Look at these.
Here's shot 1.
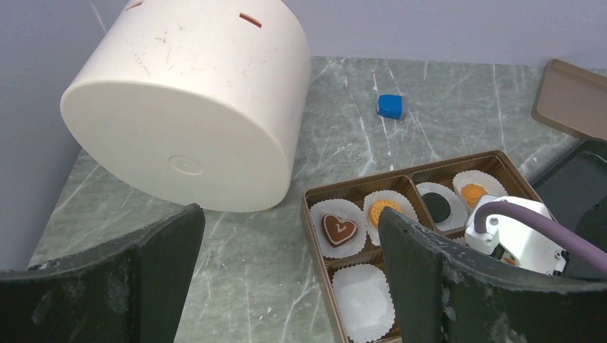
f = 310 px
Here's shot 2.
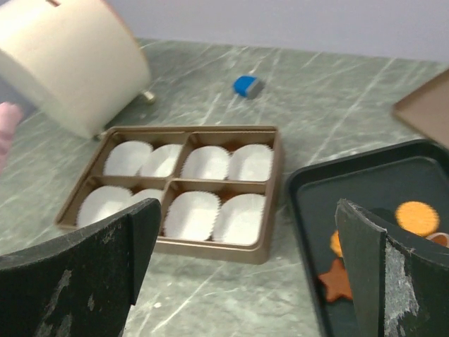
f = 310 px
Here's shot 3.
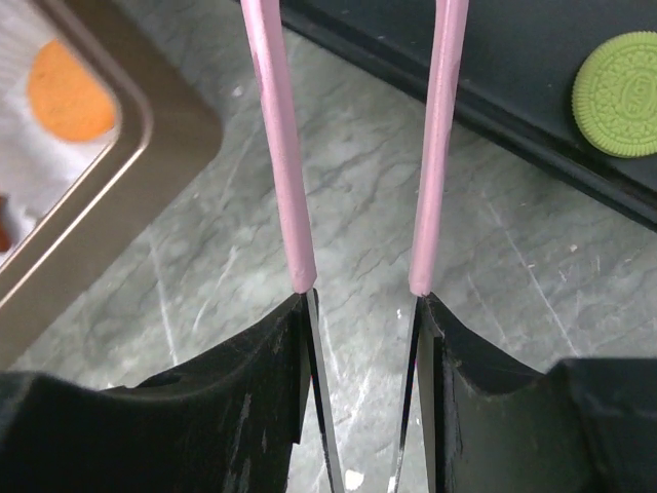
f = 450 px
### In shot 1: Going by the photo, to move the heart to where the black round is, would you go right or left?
right

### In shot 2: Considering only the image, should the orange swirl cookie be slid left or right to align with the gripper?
left

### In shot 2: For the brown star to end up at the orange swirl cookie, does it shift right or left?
right

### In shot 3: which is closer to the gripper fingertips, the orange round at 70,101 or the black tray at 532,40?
black tray

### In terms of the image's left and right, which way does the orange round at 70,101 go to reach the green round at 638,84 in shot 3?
right

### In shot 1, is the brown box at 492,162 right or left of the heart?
right

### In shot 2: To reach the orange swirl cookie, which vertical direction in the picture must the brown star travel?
up

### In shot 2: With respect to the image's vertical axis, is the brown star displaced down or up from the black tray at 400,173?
down

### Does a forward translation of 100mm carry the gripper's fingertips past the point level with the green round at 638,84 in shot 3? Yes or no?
Yes

